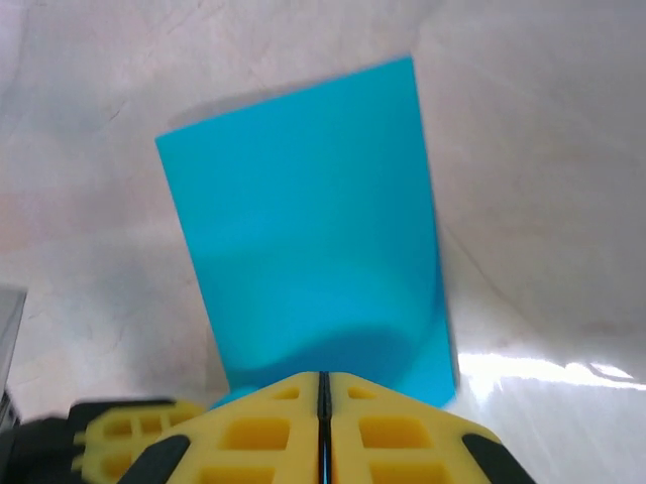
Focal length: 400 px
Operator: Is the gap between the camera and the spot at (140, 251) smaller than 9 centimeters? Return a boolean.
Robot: False
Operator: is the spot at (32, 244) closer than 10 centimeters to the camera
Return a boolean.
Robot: False
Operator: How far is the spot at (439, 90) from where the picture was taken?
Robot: ~9.8 centimeters
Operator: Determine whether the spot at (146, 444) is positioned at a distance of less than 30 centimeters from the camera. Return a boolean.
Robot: True
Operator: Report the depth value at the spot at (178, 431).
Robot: ~6.4 centimeters
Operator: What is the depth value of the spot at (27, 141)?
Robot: ~22.1 centimeters
